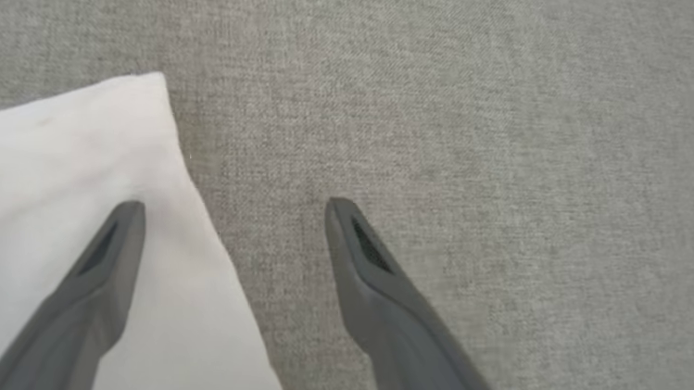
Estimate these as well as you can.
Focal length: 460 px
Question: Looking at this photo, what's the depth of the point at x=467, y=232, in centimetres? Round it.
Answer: About 13 centimetres.

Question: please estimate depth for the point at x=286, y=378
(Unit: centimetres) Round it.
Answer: About 10 centimetres.

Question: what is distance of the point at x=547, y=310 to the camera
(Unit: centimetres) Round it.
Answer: About 13 centimetres.

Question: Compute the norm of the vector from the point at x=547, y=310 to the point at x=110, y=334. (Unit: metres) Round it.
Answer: About 0.11 metres.

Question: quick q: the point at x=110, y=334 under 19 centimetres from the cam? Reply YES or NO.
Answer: YES.

